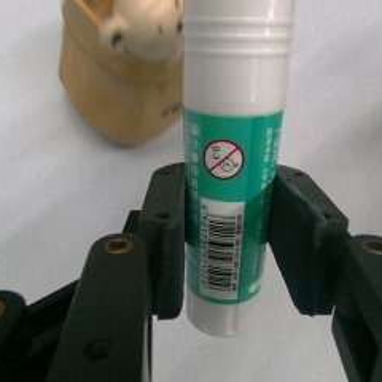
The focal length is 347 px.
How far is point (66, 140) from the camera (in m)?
0.193
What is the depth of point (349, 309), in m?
0.074
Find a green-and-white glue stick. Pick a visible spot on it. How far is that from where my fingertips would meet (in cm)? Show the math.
Where the fingertips would meet: pixel (232, 213), depth ≈ 11.4 cm
Green-and-white glue stick: pixel (232, 182), depth ≈ 9.1 cm
Forward = object depth − fingertip depth = 9.1 − 11.4 = -2.3 cm
Right of the fingertips ≈ -0.2 cm
Down from the fingertips ≈ -1.0 cm
Straight-line distance = √(forward² + right² + down²) = √((-2.3)² + (-0.2)² + (-1.0)²) = 2.5 cm
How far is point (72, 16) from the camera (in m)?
0.137
